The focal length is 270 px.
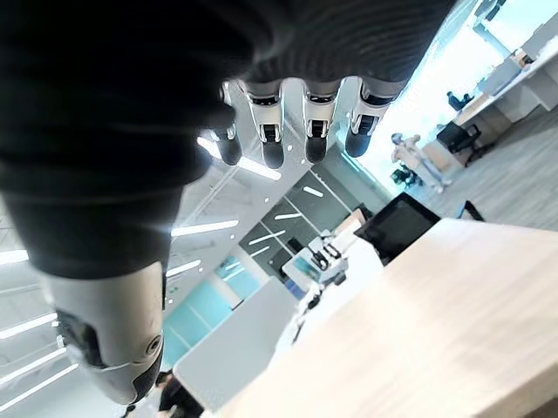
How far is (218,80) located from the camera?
61 millimetres

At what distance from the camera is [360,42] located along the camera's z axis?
0.07 meters

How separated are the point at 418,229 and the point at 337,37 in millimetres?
1508

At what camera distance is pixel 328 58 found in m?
0.07

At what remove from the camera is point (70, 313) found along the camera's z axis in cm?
6.5

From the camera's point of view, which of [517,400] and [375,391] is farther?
[375,391]

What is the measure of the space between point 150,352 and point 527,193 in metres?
2.79

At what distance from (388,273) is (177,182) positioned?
48.7 centimetres

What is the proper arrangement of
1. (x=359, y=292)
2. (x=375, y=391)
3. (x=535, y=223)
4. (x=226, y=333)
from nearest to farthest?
(x=375, y=391)
(x=359, y=292)
(x=226, y=333)
(x=535, y=223)

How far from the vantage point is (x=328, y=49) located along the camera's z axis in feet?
0.23

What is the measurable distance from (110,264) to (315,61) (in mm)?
70

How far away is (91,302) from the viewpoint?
60 millimetres

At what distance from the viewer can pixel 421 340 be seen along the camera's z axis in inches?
10.58

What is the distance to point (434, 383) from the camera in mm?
214

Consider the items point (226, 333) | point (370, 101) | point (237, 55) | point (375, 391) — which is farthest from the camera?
point (226, 333)

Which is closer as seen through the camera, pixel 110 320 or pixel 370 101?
pixel 110 320

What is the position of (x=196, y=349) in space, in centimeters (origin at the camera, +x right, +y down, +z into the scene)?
(-25.1, 47.0, 101.5)

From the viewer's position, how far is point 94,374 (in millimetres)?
91

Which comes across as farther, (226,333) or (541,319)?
(226,333)

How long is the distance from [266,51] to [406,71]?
0.156 feet

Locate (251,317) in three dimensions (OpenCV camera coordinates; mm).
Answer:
(-71, 497, 1427)

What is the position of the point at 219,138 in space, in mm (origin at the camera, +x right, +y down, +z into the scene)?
(-26, -48, 159)

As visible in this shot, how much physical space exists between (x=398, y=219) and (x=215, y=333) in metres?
1.03
